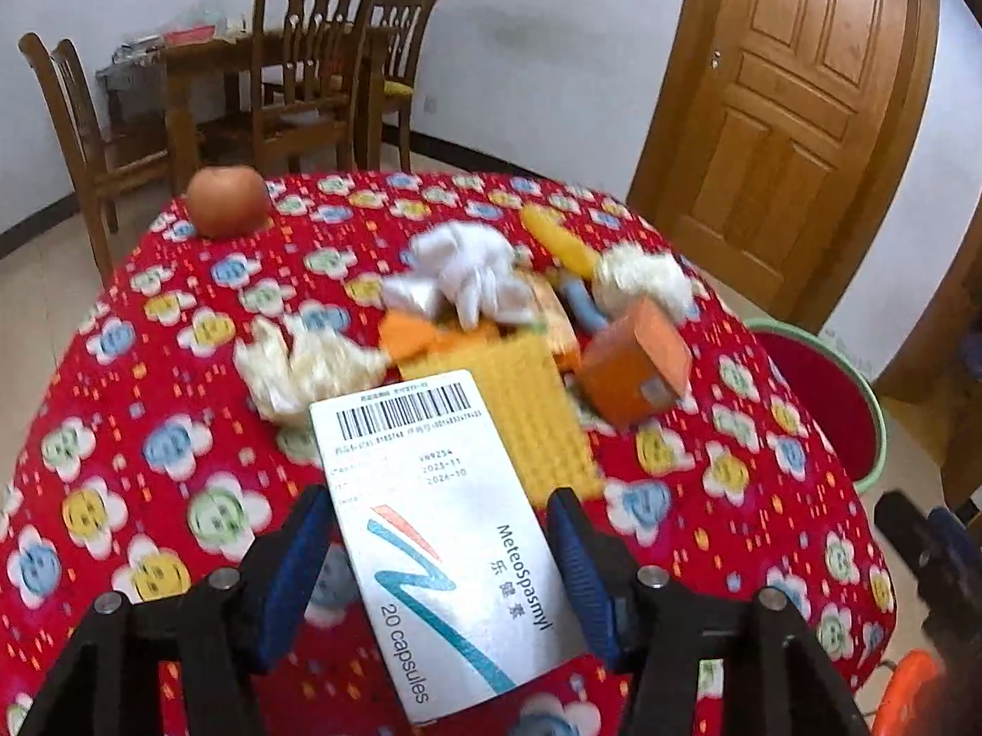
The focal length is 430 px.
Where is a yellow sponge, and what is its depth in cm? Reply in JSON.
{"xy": [517, 376], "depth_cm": 20.1}
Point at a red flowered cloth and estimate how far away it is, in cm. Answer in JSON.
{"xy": [148, 474], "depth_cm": 16.8}
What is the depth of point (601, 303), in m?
0.264
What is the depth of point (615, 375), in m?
0.205
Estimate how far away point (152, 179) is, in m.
0.912
